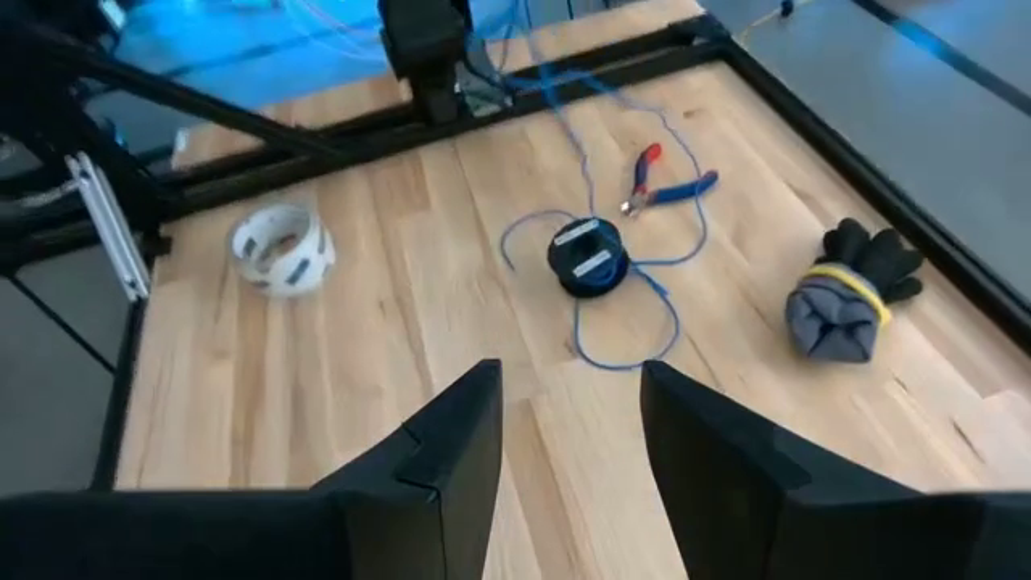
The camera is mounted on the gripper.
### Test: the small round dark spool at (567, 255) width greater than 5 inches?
no

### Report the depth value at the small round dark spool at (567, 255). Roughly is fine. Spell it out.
eighteen inches

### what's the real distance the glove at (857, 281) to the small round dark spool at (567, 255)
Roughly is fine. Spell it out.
nine inches

